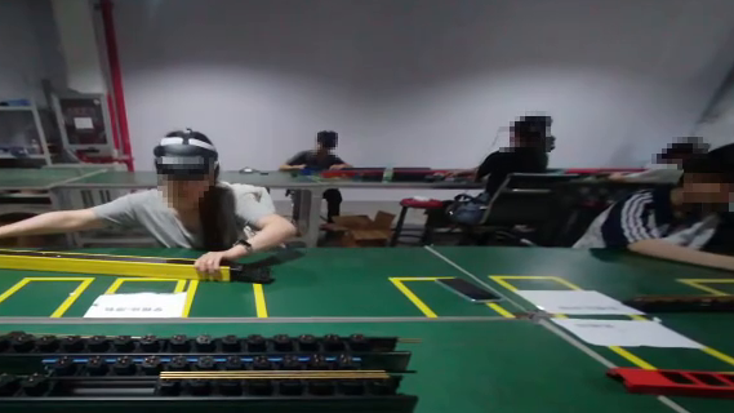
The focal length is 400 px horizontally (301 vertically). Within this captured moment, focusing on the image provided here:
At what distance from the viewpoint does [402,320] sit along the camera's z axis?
2.951ft

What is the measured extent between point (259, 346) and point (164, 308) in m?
0.346

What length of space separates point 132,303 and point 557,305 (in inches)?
41.33

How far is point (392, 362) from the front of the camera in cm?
65.1

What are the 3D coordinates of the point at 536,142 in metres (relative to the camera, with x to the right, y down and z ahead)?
(1.309, -0.614, 4.352)

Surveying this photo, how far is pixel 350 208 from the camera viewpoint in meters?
4.460

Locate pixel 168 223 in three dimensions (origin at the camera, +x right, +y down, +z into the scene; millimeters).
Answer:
(-662, 47, 1309)

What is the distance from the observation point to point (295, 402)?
0.483 metres

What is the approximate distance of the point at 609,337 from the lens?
0.966 meters

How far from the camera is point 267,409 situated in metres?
0.467

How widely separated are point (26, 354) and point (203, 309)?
1.343 feet

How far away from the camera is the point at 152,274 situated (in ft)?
3.169

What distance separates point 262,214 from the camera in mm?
1339

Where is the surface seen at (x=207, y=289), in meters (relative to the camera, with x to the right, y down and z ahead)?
(-0.405, 0.270, 0.979)

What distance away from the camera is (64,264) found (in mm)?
887
